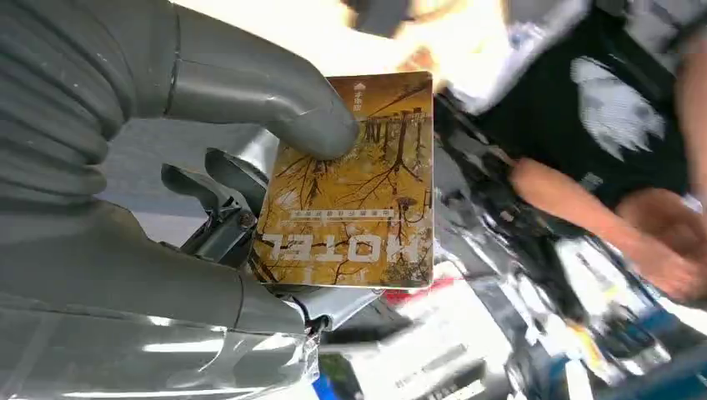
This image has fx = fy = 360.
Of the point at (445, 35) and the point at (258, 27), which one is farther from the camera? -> the point at (445, 35)
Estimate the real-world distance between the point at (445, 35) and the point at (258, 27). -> 0.302 meters
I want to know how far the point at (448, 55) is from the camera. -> 0.583 meters
